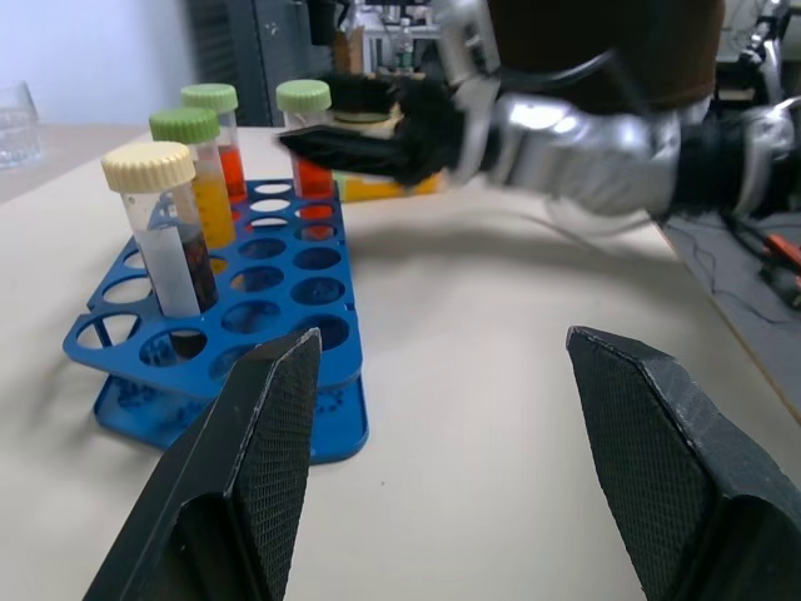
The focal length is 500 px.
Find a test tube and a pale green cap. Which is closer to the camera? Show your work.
Test tube: pixel (152, 174), depth ~ 19.6 cm
Pale green cap: pixel (218, 97), depth ~ 31.7 cm
Compare the depths: 19.6 < 31.7
Closer to the camera: test tube
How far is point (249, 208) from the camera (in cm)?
34.8
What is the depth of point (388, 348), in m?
0.289
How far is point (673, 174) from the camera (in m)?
0.319
